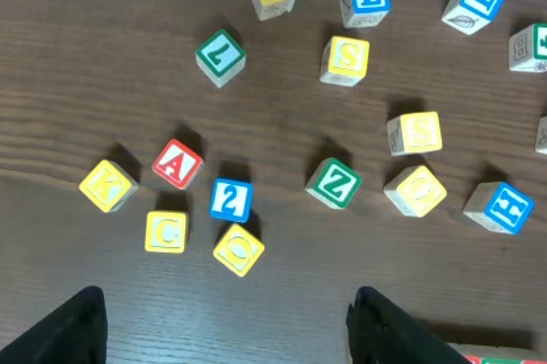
What's the spacing between the jaw tips and the yellow-faced cube seen at (x=239, y=247)? Report lengths in centimeters.

23.1

What lateral offset do the fingertips have to make up to be aligned with the green-edged cube seen at (x=333, y=185)? Report lengths in centimeters. Positive means left.

-8.4

How far must you still advance to be level with the green-edged cube seen at (x=333, y=185)? Report lengths in centimeters.

21.5

